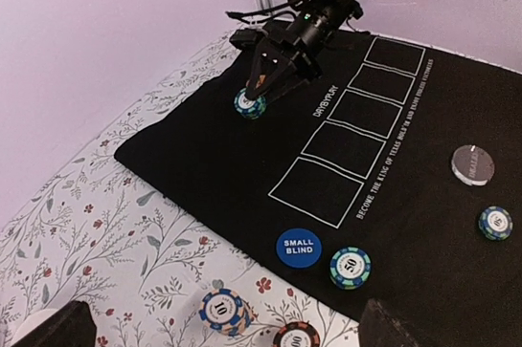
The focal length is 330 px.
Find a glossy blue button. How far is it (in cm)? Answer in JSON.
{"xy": [299, 248], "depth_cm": 33.1}
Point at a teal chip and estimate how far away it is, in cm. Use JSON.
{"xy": [495, 222], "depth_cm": 26.7}
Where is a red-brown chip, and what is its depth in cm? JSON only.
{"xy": [296, 343], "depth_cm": 24.3}
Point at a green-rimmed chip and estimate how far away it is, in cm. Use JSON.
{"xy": [350, 267], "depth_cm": 28.7}
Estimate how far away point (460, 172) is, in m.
0.33
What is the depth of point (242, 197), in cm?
40.1
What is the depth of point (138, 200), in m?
0.45
